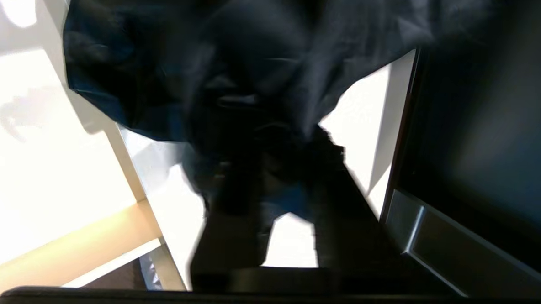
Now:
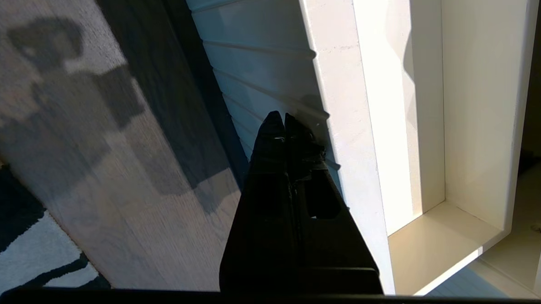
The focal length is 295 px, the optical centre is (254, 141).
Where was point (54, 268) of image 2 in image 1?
out of view
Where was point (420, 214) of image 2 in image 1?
[136, 204]
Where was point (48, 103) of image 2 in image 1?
out of view
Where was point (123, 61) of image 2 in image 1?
out of view
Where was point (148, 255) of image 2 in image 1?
out of view
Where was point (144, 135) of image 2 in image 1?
out of view
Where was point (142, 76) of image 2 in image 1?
out of view
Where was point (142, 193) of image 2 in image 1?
out of view
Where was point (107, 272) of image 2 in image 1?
out of view
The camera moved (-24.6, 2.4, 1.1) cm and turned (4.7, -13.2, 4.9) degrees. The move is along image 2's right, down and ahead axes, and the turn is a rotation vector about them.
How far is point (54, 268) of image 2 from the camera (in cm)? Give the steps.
In image 1: out of view, so can't triangulate
Depth ~ 48.6 cm
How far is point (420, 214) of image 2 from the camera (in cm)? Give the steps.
In image 1: (136, 204)
Lens distortion: small
Without the rotation = (136, 204) rotated by (-4.7, 13.2, -4.9) degrees = (214, 232)
Parallax in x = 214 - 420 = -206 px
Pixels from centre = 214 - 254 = -40 px
Depth = (focal length * move right - pixels from centre * move ahead) / parallax = (295 * (-24.6) - (-40) * 1.1) / (-206) = (-7257 - (-44)) / (-206) = -7213 / (-206) = 35.0 cm
